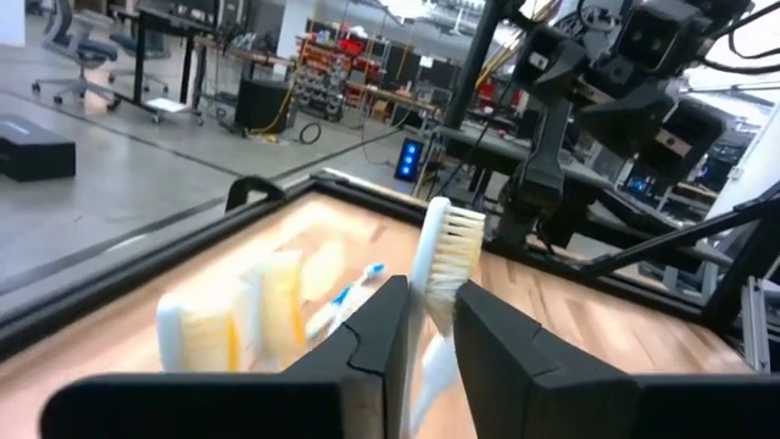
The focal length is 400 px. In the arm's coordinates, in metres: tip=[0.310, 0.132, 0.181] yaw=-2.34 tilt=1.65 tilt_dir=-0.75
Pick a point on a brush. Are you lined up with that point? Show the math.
Brush: pixel (453, 226)
Where the gripper would land if it went straight down: (430, 291)
Gap right in the picture ≈ 0.003 m
Gap up in the picture ≈ 0.010 m
Picture right, in the arm's axes = (cos(yaw), sin(yaw)) = (cos(-2.34), sin(-2.34)) = (-0.696, -0.718)
Picture up, in the arm's axes = (-sin(yaw), cos(yaw)) = (0.718, -0.696)
Move = gap right * picture right + gap up * picture up = 0.003 * (-0.696, -0.718) + 0.010 * (0.718, -0.696) = (0.005, -0.009) m
Goal = tip + move = (0.310, 0.132) + (0.005, -0.009) = (0.315, 0.123) m
Distance to move = sqrt(0.005^2 + (-0.009)^2) = 0.010 m
Lined up (within 0.02 m)? 0.010 < 0.02, so yes
